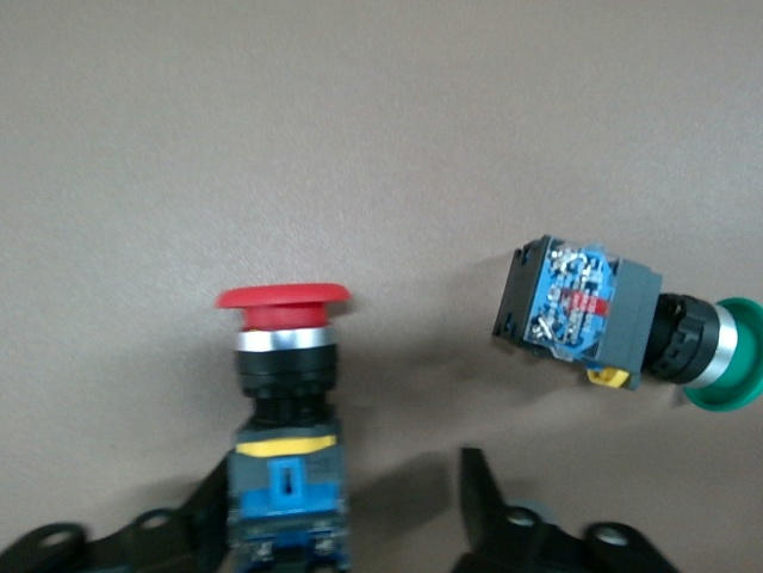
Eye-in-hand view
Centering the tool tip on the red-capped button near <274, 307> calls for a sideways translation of 19 millimeters to the left.
